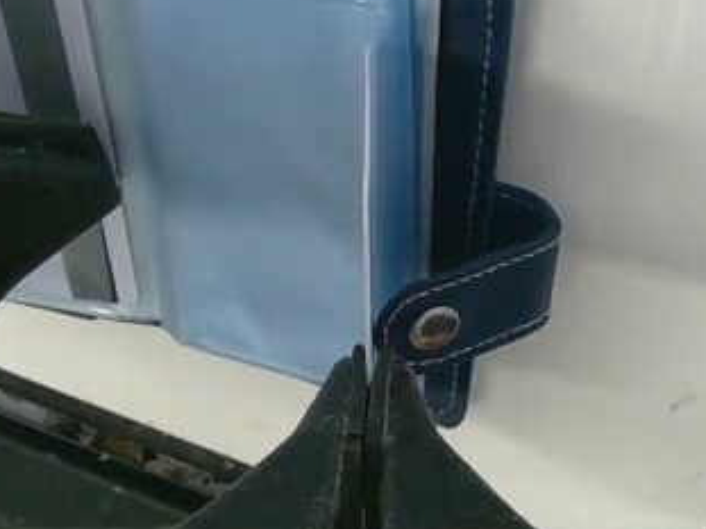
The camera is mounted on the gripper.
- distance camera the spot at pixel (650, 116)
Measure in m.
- 0.155 m
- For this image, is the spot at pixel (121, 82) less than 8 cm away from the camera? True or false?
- false
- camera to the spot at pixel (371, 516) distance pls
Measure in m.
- 0.085 m
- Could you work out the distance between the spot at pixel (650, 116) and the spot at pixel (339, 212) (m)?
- 0.062 m
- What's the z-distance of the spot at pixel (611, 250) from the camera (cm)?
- 17.1 cm
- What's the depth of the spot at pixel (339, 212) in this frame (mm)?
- 179 mm
